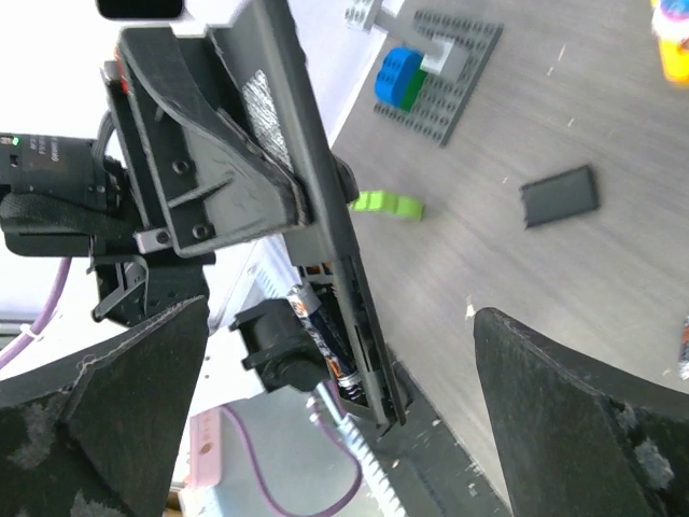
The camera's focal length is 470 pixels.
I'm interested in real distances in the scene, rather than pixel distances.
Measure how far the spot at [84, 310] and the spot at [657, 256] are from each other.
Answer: 40.8 cm
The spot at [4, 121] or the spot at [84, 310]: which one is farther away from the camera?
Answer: the spot at [4, 121]
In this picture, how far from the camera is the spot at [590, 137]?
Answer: 37.7 cm
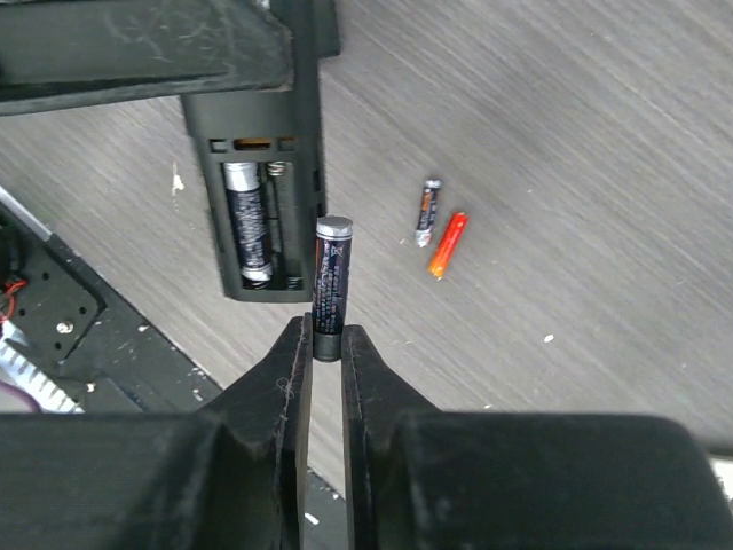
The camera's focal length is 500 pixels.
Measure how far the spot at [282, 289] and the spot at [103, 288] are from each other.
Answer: 27.0 cm
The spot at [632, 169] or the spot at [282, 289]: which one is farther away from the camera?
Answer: the spot at [632, 169]
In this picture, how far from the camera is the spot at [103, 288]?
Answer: 37.2 cm
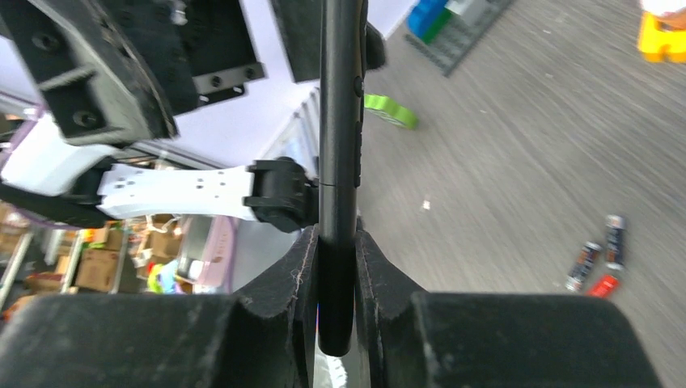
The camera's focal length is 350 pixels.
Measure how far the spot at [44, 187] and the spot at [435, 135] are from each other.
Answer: 45.9 cm
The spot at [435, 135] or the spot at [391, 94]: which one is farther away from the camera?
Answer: the spot at [391, 94]
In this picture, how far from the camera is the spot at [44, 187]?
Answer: 38.5 cm
